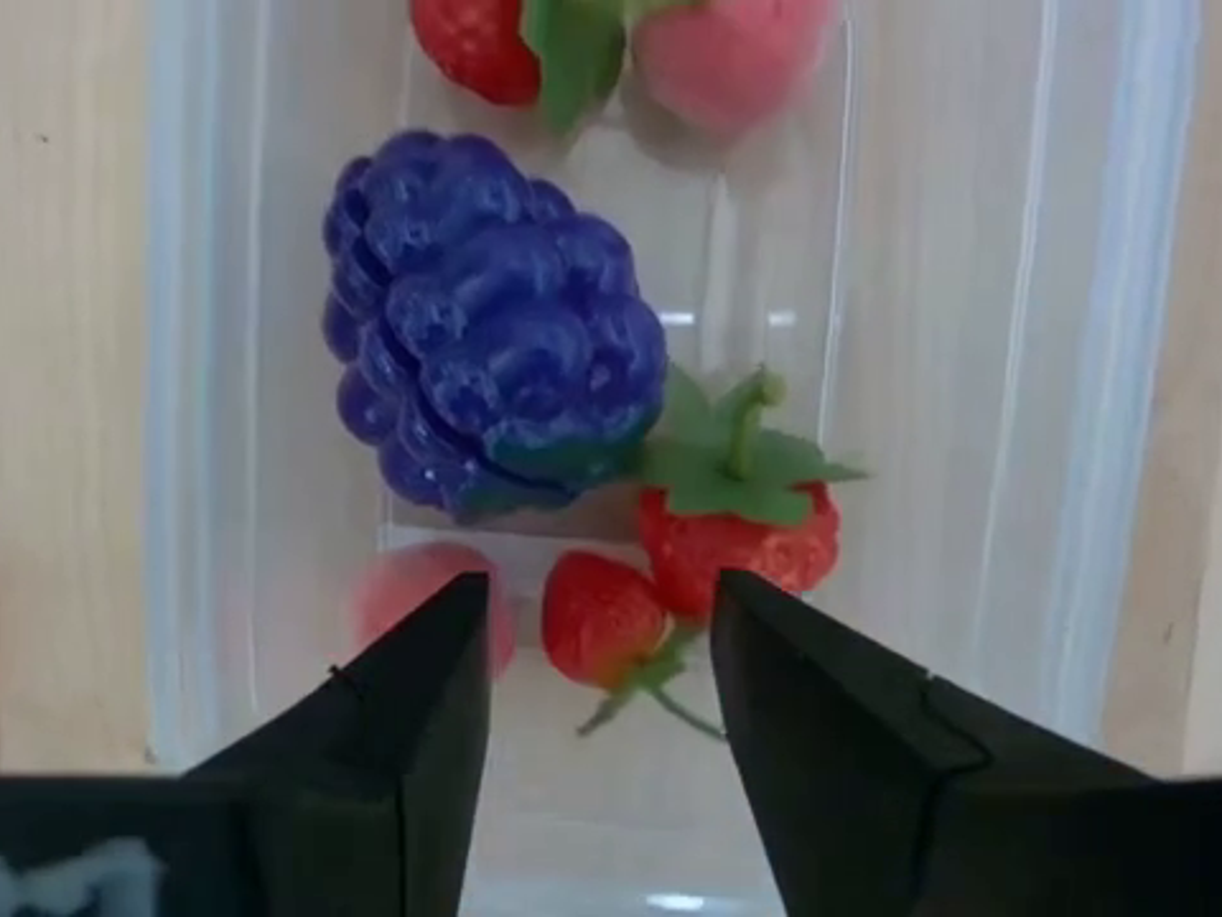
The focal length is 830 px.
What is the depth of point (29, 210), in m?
0.15
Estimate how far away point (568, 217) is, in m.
0.12
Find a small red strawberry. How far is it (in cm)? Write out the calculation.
Pixel: (462, 42)
Edges: (426, 53), (530, 53)
Size in pixels = 530 − 426 = 104 px
Real size ≈ 1.6 cm
Distance from the camera = focal length × real size ÷ size in pixels = 830 × 1.6 ÷ 104 = 12.8 cm
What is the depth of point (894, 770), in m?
0.06
